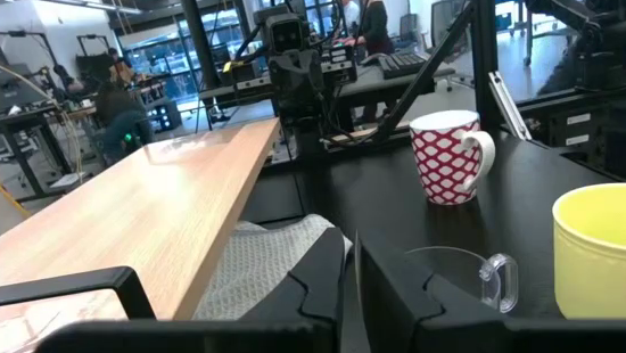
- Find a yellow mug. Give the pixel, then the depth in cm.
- (x=620, y=247), 20 cm
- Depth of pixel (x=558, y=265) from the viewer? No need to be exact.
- 26 cm.
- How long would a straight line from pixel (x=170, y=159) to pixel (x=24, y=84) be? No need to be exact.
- 450 cm.
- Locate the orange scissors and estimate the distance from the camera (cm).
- Not in this picture.
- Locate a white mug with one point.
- (x=449, y=155)
